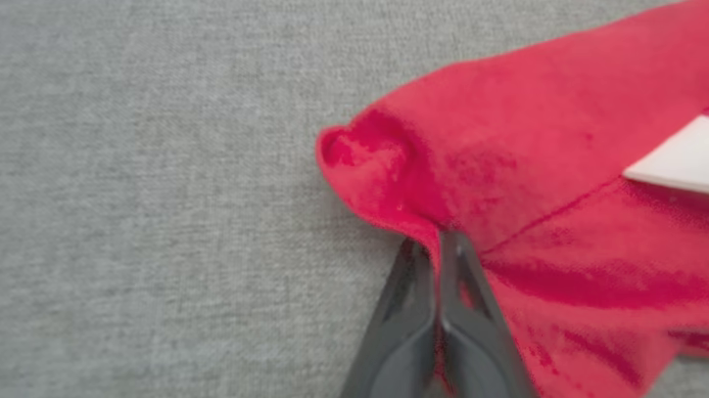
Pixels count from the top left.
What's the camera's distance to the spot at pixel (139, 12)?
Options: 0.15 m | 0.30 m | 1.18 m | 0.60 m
0.15 m
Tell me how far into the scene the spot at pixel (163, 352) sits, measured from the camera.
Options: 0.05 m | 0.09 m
0.09 m
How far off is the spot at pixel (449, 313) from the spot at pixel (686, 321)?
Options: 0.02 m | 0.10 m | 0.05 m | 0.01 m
0.05 m
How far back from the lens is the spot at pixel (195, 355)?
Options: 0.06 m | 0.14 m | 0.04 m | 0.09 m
0.09 m
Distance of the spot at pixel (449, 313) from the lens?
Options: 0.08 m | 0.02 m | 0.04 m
0.08 m
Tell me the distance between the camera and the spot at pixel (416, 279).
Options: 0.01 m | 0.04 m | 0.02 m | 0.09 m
0.09 m
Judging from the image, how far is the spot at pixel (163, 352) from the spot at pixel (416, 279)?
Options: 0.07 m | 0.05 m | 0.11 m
0.05 m
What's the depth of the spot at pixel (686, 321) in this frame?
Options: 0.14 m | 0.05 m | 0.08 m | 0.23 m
0.08 m
